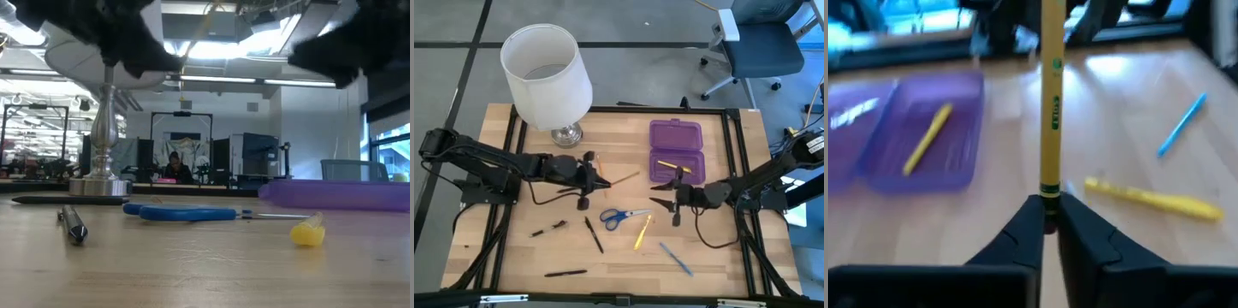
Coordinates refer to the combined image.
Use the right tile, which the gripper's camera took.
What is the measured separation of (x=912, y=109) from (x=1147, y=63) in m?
0.410

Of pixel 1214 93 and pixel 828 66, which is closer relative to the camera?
pixel 1214 93

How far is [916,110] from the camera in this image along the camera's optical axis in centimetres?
45.4

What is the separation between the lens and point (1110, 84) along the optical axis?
1.580 feet

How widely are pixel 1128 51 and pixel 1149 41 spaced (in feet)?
0.187

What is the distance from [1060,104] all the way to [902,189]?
0.992ft

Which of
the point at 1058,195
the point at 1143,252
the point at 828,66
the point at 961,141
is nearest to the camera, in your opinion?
the point at 1143,252

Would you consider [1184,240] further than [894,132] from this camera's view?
No

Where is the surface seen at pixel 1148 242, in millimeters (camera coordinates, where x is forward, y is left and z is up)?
(285, -111, -86)

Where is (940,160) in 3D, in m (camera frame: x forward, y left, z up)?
(0.375, 0.122, -0.008)

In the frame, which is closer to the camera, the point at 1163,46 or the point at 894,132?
the point at 894,132

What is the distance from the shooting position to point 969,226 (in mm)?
306

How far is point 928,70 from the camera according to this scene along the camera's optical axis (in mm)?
542

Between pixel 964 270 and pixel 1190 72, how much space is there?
553mm

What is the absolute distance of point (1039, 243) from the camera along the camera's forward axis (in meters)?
0.068

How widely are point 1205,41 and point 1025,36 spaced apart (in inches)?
12.84

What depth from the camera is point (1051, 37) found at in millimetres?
89

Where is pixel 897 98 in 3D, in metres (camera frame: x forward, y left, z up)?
(0.445, 0.214, 0.088)

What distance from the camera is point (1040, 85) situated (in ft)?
1.603

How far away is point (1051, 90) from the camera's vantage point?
0.092 m

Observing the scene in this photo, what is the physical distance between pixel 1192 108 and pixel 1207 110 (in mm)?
27

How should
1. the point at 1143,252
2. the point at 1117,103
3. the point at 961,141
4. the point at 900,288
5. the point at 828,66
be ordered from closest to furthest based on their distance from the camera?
the point at 900,288 < the point at 1143,252 < the point at 961,141 < the point at 1117,103 < the point at 828,66

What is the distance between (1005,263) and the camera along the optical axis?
0.193 ft
